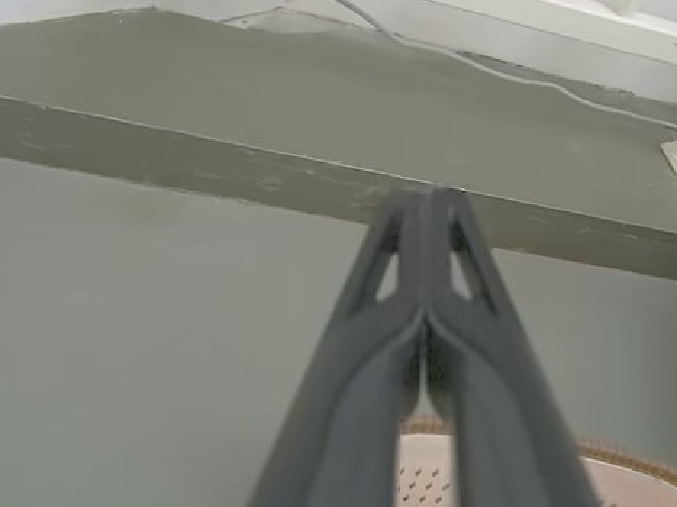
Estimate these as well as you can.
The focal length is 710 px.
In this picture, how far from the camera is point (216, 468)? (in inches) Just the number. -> 22.4
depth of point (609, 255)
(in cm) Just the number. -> 82.5
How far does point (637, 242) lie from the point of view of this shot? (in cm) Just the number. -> 81.2
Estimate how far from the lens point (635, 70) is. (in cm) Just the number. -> 101.5
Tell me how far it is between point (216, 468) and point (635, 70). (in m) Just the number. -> 0.827
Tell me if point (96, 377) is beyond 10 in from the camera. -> Yes.
